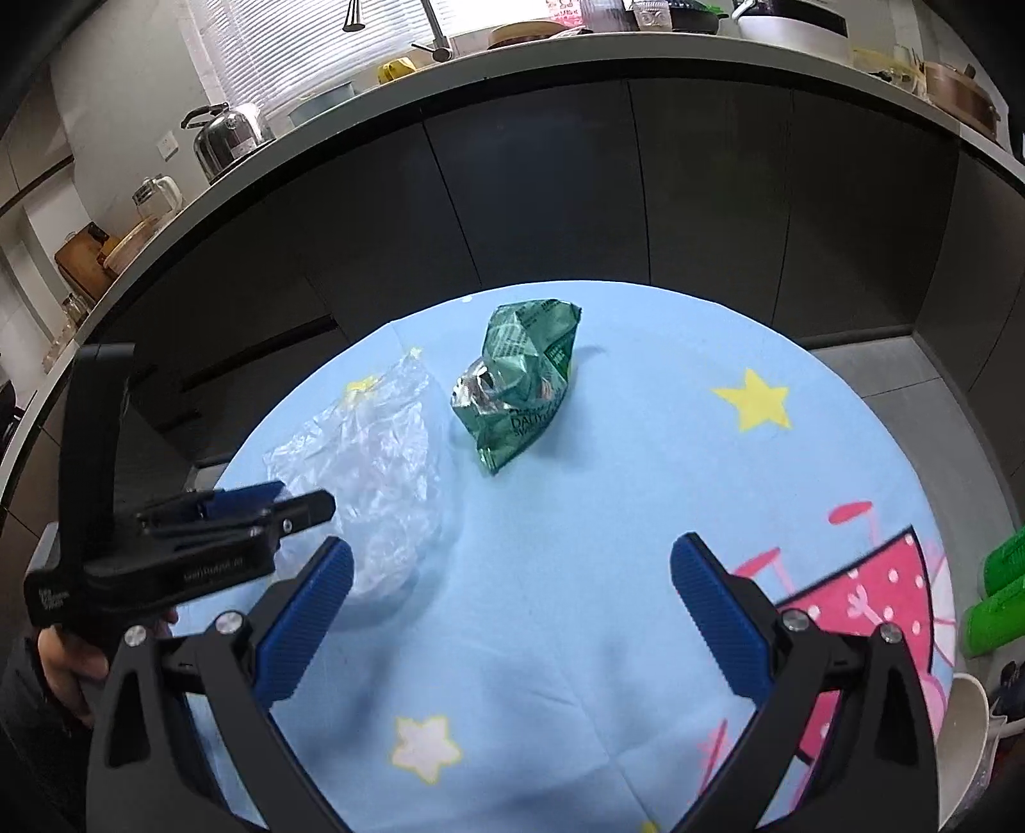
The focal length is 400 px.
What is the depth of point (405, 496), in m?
0.208
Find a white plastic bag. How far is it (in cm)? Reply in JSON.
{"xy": [393, 525], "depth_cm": 20.1}
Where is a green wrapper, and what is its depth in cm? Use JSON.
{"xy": [510, 391], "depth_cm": 19.8}
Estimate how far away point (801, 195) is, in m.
0.542
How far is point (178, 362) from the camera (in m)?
0.823
